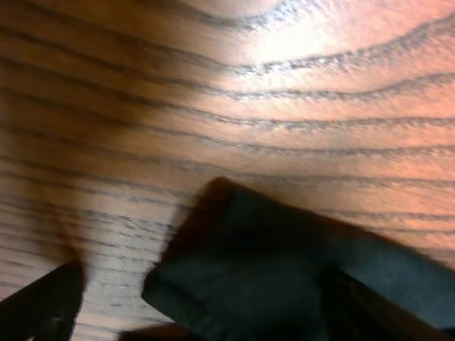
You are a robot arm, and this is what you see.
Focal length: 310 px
To face the black fabric located at (x=237, y=290) head-on, the hand should translate 0.5in to the right and 0.3in down.
The distance from the camera to the black fabric located at (x=237, y=290) is 3.9in.
